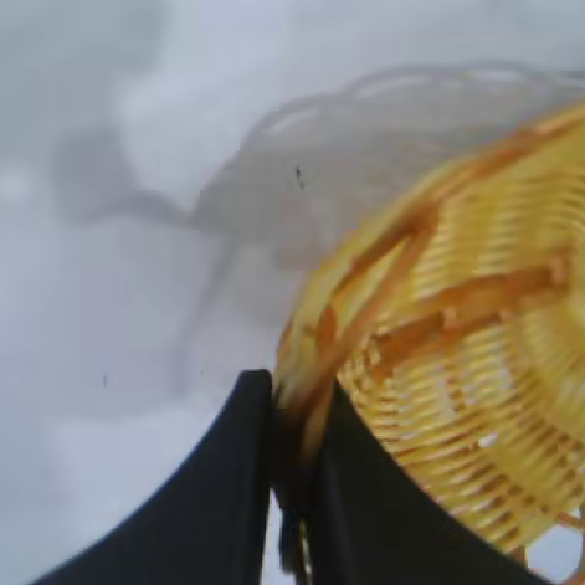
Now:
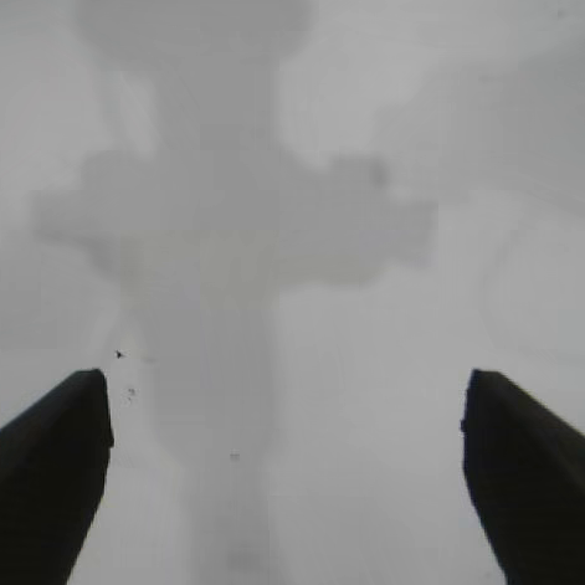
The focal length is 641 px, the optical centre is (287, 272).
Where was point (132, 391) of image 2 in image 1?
out of view
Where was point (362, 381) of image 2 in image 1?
out of view
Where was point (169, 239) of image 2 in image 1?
out of view
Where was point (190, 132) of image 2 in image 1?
out of view
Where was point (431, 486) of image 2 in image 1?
out of view
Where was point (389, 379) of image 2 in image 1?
out of view
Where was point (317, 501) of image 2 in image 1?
out of view
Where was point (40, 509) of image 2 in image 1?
on the gripper
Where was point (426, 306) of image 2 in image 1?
out of view
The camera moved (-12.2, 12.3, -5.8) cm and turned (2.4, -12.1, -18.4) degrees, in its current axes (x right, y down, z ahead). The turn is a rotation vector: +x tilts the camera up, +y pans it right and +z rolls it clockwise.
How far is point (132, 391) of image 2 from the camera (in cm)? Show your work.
Match in image 1: out of view, so can't triangulate
Depth ≈ 31.9 cm
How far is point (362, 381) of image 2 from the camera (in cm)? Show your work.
Match in image 1: out of view, so can't triangulate
Depth ≈ 31.3 cm
